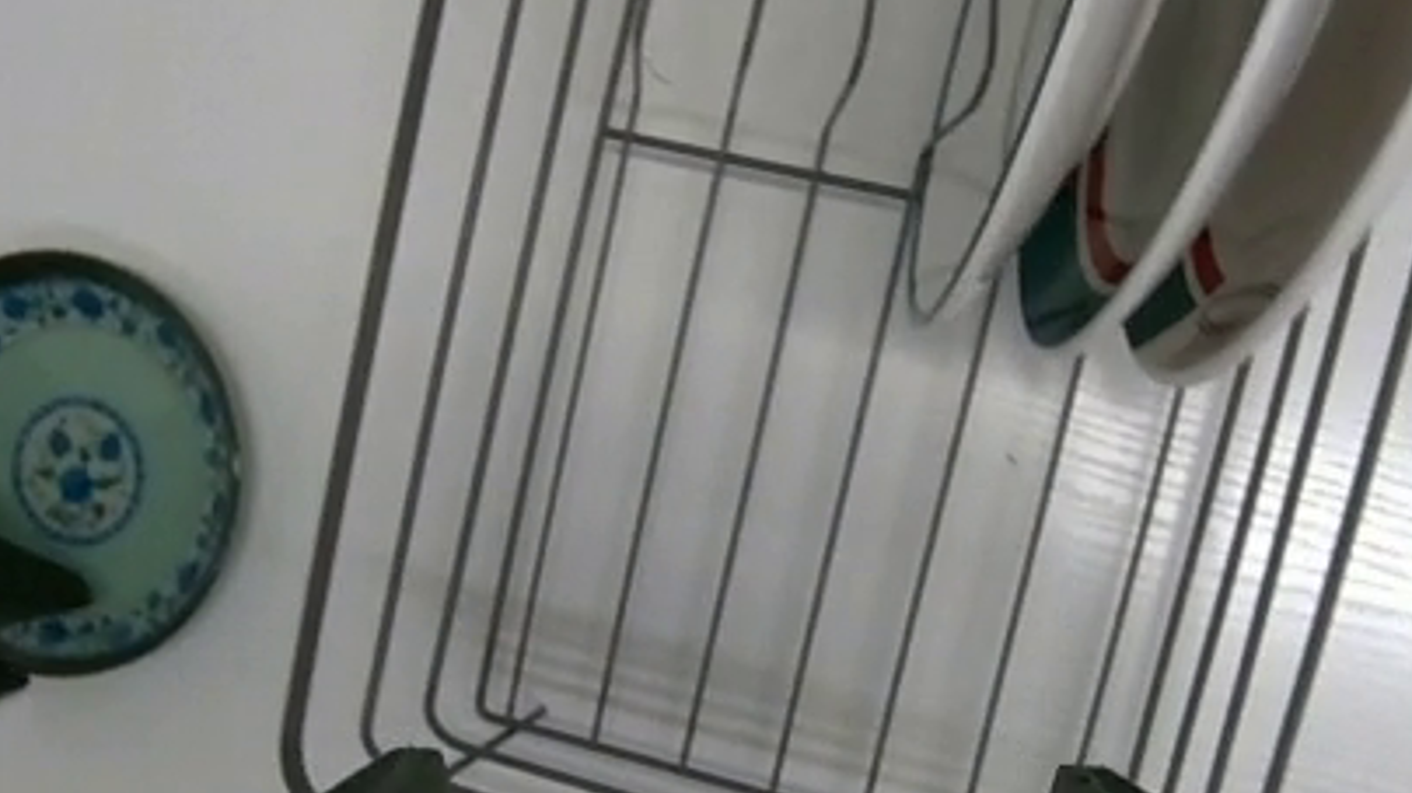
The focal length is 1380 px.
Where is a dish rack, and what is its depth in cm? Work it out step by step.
Location: (756, 581)
Opposite edges: (383, 214), (1369, 479)
Size in pixels = √((1369 - 383)² + (479 - 214)²) = 1021 px
Physical size ≈ 33.3 cm
Distance = focal length · physical size / size in pixels = 1380 · 33.3 / 1021 = 45.0 cm
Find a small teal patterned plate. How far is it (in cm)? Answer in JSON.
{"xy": [50, 399], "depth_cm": 49.7}
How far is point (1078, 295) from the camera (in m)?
0.331
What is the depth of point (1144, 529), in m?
0.429
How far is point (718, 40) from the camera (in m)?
0.446
